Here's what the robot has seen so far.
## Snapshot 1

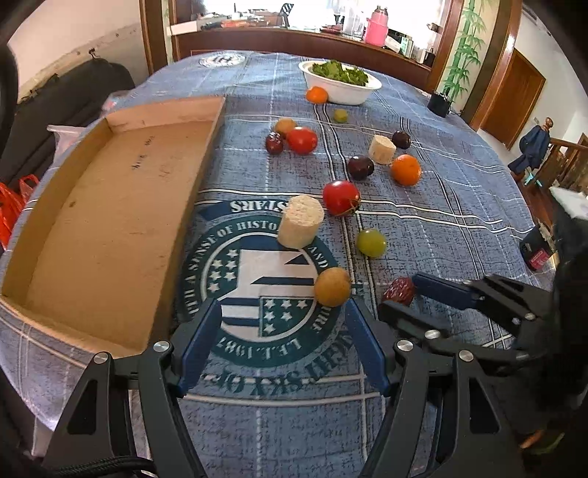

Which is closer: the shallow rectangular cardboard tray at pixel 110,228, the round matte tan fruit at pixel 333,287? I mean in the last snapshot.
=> round matte tan fruit
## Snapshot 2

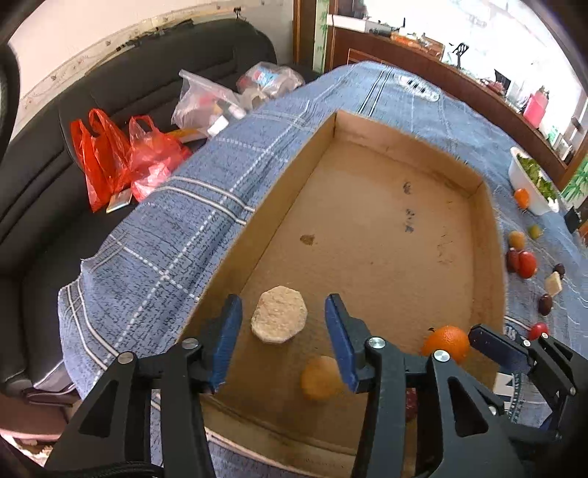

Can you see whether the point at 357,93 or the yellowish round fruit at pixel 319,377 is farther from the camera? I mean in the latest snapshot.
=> point at 357,93
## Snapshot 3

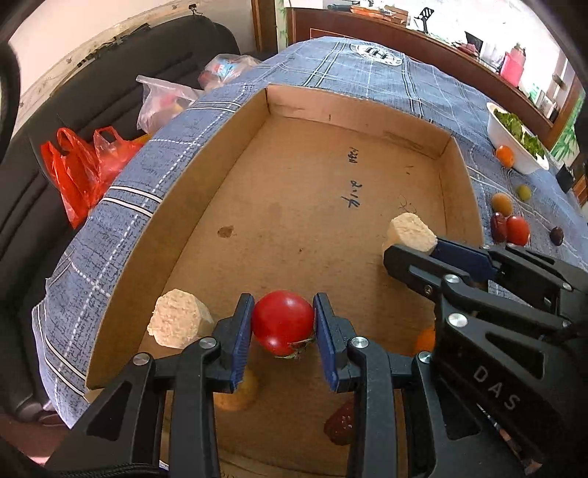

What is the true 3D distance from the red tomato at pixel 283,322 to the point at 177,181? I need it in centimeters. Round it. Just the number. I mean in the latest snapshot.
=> 11
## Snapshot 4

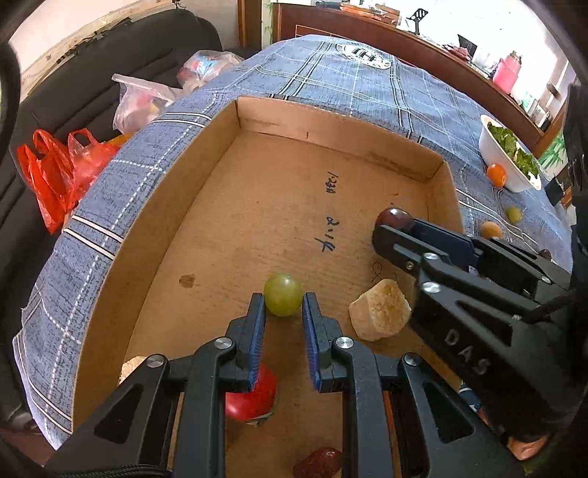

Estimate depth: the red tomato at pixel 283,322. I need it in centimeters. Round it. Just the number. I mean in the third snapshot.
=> 10
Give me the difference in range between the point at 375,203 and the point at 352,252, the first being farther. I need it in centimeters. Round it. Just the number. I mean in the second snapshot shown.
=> 3
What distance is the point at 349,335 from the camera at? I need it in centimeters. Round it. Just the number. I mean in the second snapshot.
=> 8
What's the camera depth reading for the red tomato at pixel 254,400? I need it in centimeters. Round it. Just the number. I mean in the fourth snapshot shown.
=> 8
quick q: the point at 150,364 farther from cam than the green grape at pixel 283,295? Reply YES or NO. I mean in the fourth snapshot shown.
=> NO.
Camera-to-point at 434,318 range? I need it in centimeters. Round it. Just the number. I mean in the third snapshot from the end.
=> 14
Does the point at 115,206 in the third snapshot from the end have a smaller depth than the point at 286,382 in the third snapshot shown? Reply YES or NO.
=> NO.
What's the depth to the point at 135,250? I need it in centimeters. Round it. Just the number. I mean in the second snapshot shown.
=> 16
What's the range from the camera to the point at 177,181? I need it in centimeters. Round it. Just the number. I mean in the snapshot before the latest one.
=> 13
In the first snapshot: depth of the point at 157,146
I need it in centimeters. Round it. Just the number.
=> 23
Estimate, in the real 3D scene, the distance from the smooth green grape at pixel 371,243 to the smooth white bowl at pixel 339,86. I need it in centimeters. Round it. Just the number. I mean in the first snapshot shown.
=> 27
